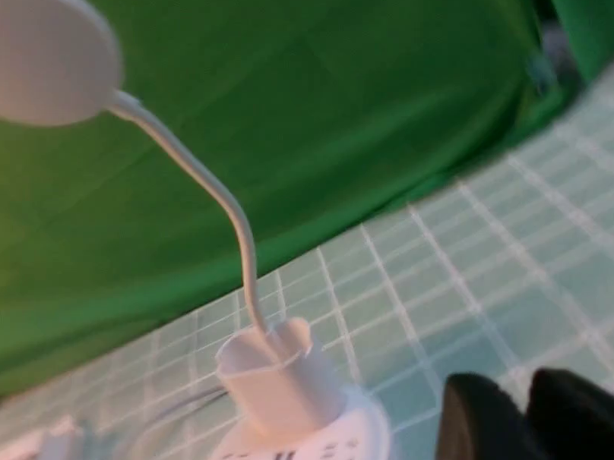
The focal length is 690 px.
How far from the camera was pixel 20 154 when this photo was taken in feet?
2.109

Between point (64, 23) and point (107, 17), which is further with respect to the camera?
point (107, 17)

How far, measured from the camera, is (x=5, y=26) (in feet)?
0.942

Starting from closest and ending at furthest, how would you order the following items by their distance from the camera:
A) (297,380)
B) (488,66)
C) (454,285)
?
(297,380) → (454,285) → (488,66)

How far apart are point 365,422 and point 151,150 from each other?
35.6 centimetres

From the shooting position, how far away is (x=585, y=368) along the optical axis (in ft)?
1.371

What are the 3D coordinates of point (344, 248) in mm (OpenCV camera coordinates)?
(36, 18, 666)

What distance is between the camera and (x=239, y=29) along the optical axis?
613 mm

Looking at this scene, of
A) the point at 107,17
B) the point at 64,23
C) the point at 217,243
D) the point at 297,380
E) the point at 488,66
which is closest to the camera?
the point at 64,23

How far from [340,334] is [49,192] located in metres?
0.321

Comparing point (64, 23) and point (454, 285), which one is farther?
point (454, 285)

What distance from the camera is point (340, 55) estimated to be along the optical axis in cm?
63.1

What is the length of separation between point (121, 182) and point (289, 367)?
0.332m

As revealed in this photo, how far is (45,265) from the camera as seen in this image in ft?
2.274

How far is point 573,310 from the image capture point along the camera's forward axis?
459 mm

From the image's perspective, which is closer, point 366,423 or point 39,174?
point 366,423

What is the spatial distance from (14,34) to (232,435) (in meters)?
0.301

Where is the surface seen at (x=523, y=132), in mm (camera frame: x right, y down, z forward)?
(197, -89, 651)

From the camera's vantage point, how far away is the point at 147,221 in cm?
68.7

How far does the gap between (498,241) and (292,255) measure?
21.9cm

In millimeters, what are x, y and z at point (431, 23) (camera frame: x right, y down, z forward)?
(109, -183, 627)

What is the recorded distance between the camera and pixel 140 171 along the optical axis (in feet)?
2.182

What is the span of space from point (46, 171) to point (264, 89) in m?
0.225
